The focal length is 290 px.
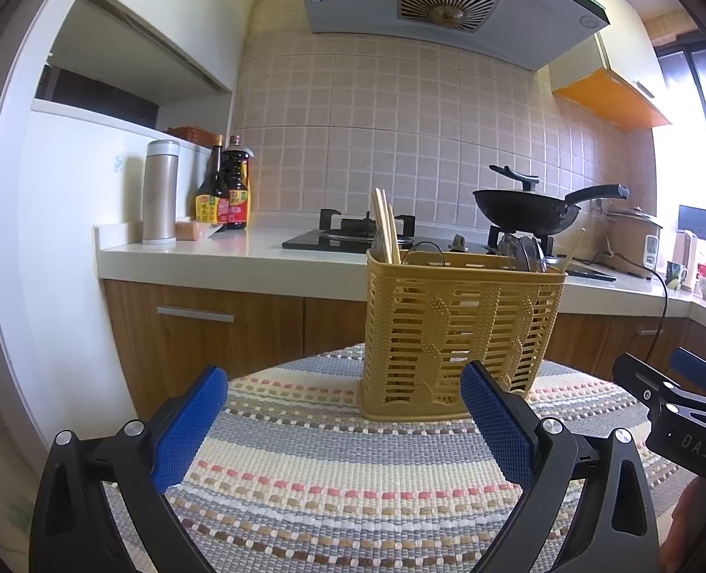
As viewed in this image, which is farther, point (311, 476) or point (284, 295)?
point (284, 295)

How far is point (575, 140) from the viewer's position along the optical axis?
84.0 centimetres

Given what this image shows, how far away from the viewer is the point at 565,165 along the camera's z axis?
2.857 ft

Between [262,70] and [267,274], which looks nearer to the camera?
[267,274]

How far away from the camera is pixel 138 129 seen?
0.419 meters

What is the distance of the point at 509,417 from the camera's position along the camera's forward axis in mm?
74

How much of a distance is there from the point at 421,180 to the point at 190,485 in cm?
97.5

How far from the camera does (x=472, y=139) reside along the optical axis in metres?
0.870

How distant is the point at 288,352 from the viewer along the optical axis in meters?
0.419

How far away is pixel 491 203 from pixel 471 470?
0.631 metres

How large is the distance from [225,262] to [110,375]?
36.4 cm

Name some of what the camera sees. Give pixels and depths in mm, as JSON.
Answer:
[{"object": "white kitchen counter", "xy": [212, 256], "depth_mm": 371}, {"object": "striped woven mat", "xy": [345, 483], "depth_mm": 177}, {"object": "tan slatted utensil basket", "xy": [459, 336], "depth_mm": 223}, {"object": "steel flask", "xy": [160, 192], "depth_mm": 435}]

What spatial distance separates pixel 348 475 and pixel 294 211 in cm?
87.4

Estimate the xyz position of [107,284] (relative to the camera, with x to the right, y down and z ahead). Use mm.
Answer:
(-444, -4, 389)

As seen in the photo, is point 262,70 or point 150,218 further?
point 262,70

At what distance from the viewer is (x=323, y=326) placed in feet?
1.322

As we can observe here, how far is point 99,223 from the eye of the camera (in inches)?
14.61

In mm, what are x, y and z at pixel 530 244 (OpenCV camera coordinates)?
(165, -39, 232)
